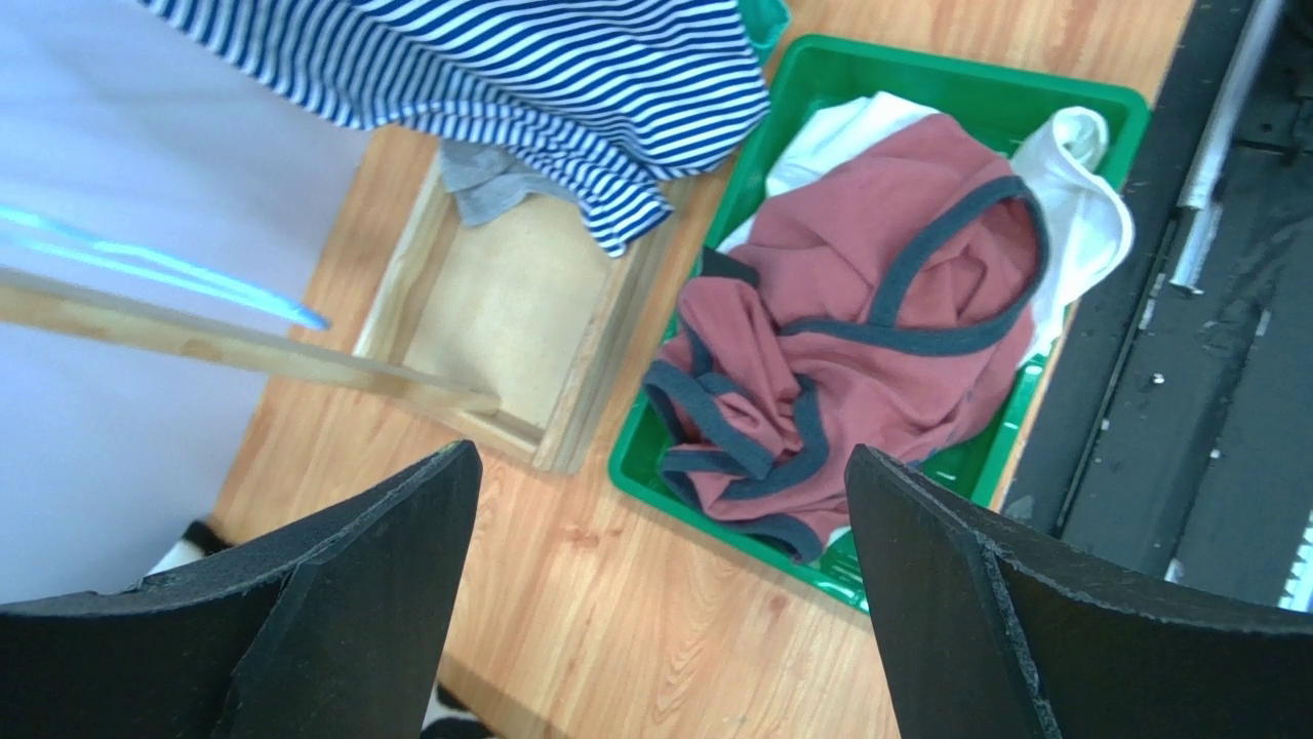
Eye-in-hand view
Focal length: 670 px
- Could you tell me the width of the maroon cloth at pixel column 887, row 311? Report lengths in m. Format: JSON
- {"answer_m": 0.191}
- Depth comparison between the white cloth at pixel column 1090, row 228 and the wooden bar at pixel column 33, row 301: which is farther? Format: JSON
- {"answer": "white cloth"}
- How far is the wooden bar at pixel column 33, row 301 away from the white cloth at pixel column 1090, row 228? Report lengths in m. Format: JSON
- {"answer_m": 0.550}
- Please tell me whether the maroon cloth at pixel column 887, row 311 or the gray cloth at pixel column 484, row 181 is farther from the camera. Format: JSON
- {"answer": "gray cloth"}
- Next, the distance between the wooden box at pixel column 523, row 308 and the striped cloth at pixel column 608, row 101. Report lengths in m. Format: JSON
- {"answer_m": 0.222}
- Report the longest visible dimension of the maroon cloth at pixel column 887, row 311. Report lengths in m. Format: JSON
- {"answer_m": 0.288}
